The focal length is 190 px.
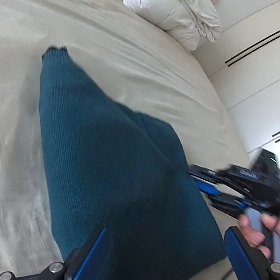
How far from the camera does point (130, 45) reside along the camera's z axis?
54.0cm

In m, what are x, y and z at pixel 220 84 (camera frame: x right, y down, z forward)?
(0.820, -0.618, 1.870)

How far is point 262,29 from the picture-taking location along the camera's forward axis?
5.222 feet

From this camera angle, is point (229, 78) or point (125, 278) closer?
point (125, 278)

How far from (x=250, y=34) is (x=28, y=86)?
2.305 metres

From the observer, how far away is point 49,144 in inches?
6.88

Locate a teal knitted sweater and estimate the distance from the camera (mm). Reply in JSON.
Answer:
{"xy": [109, 164], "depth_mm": 189}

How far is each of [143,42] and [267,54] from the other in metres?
1.641

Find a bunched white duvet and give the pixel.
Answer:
(175,0)

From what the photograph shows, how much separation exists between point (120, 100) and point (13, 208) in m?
0.257

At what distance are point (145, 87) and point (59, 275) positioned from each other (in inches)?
16.59

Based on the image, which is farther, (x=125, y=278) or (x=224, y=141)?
(x=224, y=141)

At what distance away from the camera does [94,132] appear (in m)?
0.193

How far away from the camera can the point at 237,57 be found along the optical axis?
5.798 ft

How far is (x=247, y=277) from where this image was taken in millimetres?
60

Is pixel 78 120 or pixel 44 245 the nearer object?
pixel 44 245

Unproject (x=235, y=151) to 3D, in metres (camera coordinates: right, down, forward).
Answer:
(0.392, 0.037, 0.730)

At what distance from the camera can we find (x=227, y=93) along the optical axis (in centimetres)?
179.3

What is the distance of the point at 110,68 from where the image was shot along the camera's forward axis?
0.383 m
